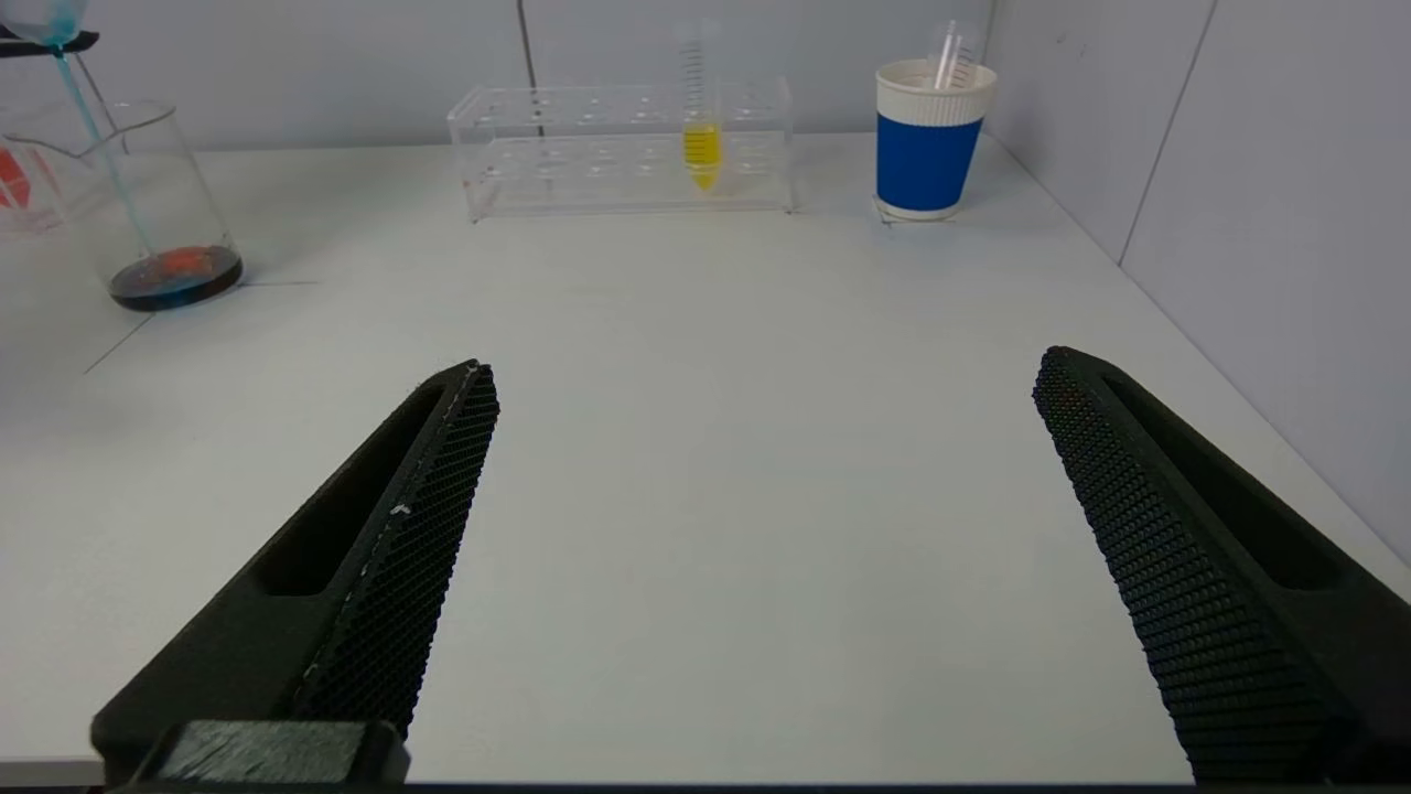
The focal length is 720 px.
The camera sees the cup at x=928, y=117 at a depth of 45.1 centimeters.
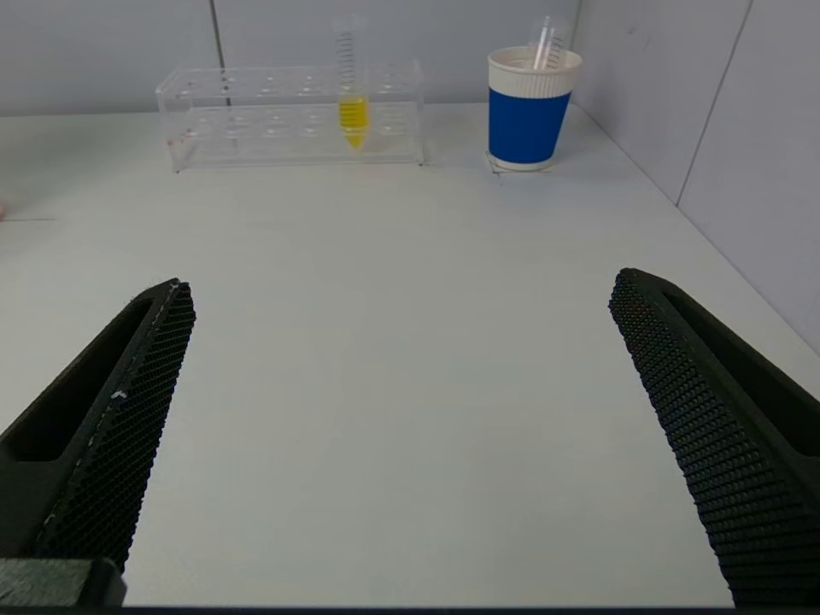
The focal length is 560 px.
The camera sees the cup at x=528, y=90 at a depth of 45.1 centimeters.
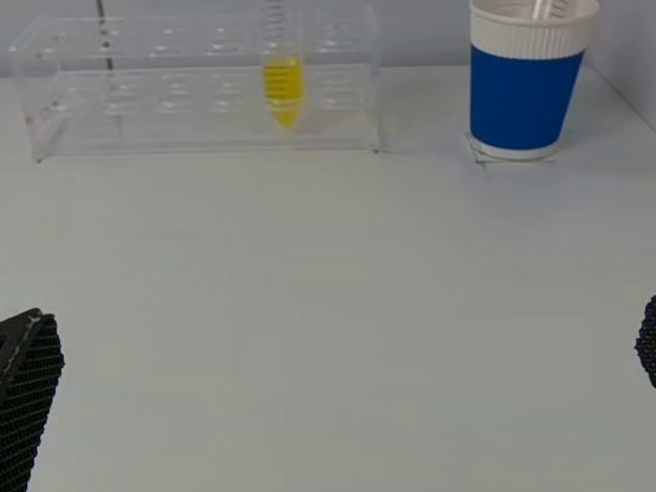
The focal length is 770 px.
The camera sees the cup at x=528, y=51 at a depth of 45.1 centimeters.
